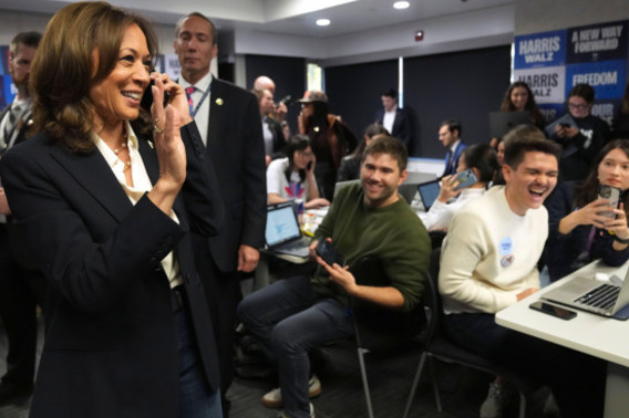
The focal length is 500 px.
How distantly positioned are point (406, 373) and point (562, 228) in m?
1.17

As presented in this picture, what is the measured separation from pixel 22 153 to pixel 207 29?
1322 millimetres

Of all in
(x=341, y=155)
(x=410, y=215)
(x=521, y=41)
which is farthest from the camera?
(x=521, y=41)

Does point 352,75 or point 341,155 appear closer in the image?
point 341,155

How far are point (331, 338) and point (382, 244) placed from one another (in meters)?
0.49

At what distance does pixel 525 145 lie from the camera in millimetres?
2147

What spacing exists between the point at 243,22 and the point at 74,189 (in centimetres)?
658

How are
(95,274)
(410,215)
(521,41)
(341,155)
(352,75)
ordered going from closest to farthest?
1. (95,274)
2. (410,215)
3. (341,155)
4. (521,41)
5. (352,75)

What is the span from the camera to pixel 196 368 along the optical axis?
114 cm

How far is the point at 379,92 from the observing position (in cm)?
874

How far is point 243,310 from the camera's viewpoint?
251 centimetres

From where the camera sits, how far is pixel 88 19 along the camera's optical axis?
918 mm

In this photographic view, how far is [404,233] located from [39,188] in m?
1.56

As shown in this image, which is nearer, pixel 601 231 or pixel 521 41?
pixel 601 231

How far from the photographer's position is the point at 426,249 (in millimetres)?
2170

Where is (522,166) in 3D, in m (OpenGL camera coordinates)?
(0.87, 0.18, -2.10)

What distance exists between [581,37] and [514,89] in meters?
0.77

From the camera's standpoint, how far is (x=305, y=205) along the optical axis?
3769mm

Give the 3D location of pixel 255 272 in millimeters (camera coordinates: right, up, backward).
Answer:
(-366, -392, -3061)

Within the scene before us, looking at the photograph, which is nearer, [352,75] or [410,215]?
[410,215]

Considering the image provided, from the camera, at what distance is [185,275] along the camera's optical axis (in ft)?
3.58

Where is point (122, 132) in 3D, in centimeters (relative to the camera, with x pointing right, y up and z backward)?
(-42, 17, -106)

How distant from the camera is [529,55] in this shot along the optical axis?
17.1 feet
